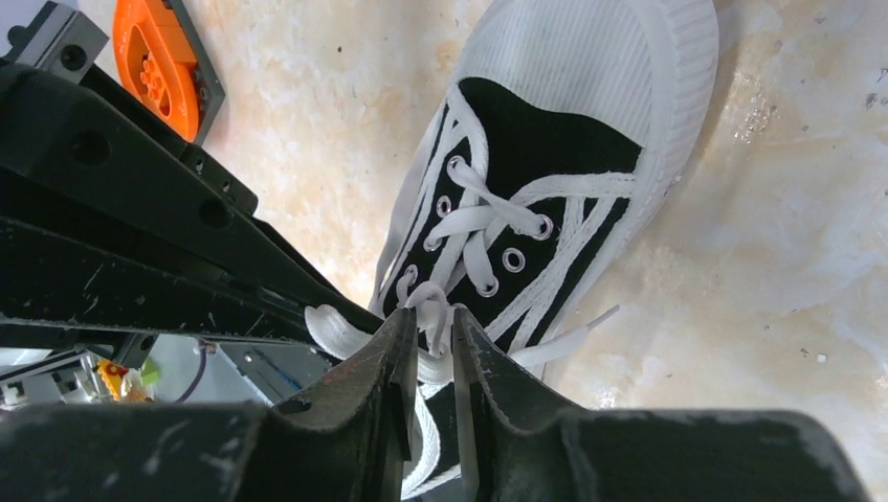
Question: Could you tell me how far to the left or right the orange clamp at pixel (155,58) is from the fingers? I need it in cm. Roughly is fine. Spell it out.
Answer: left: twenty-three centimetres

Question: Determine how far the end effector tips are from the shoe at pixel (553,152). I need it in cm. Roughly is fine. Spell it out.
Answer: seven centimetres

Question: What forward advance puts the fingertips level with the orange clamp at pixel (155,58)? I need it in cm. Roughly is fine. Spell it out.
Answer: twenty-eight centimetres

